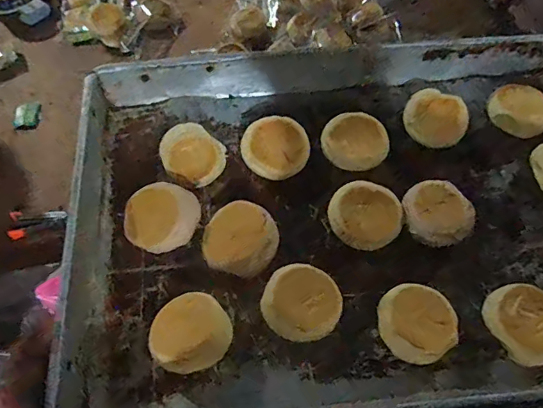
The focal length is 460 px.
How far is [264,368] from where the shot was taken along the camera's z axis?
432 mm

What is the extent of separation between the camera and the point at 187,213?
1.623 ft

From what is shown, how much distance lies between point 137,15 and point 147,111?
1.728 ft

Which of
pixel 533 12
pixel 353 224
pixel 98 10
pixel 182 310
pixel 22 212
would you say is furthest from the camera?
pixel 533 12

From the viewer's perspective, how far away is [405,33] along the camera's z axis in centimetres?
100.7

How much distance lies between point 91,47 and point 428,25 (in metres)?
0.812

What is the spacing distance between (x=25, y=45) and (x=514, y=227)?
101.4 centimetres

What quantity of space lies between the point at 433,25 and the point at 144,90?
861 mm

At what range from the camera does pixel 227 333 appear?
0.421 metres

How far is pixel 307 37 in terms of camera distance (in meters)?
0.962

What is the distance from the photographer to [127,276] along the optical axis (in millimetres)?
471

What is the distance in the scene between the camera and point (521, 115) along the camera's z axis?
0.564m

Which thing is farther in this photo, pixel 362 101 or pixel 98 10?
pixel 98 10

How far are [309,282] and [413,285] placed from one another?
102 millimetres

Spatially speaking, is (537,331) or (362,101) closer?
(537,331)

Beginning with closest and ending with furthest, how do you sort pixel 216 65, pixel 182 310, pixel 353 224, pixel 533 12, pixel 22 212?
pixel 182 310 → pixel 353 224 → pixel 216 65 → pixel 22 212 → pixel 533 12

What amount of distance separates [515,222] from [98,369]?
460 mm

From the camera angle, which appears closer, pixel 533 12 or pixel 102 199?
pixel 102 199

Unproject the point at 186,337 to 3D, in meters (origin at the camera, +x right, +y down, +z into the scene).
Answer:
(-0.077, 0.120, 0.412)

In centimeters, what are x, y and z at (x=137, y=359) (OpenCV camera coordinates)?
(-12.5, 14.6, 42.8)

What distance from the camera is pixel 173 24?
3.370 ft

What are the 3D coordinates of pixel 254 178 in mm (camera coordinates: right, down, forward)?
(-20, -31, 542)

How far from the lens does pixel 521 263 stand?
1.611 feet
